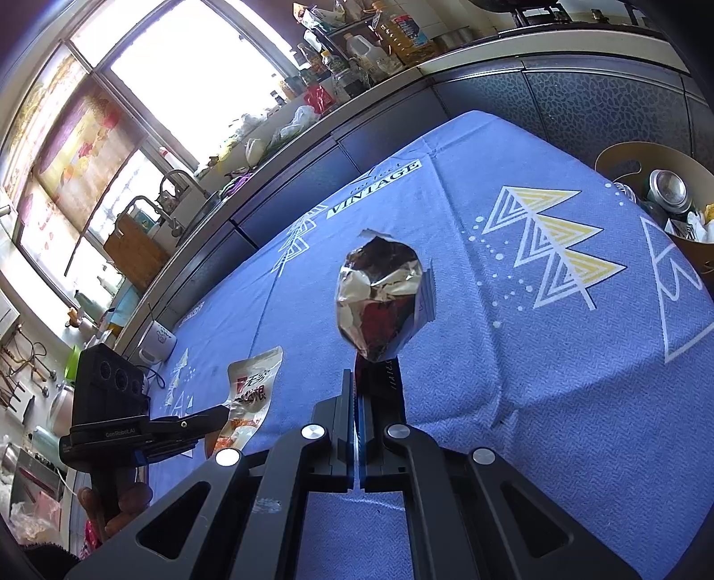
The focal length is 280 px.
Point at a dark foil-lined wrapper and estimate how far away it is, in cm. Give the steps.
Location: (380, 276)
Endpoints: (369, 361), (385, 239)
Apparent size = √((385 − 369)² + (361 − 239)²) = 123 px
Real size ≈ 4.0 cm
Depth = focal length × real size / apparent size = 280 × 4.0 / 123 = 9.1 cm
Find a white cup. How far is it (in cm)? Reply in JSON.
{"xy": [157, 343], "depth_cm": 56.9}
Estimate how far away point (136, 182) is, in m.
1.04
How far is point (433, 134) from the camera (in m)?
0.38
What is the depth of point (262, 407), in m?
0.18
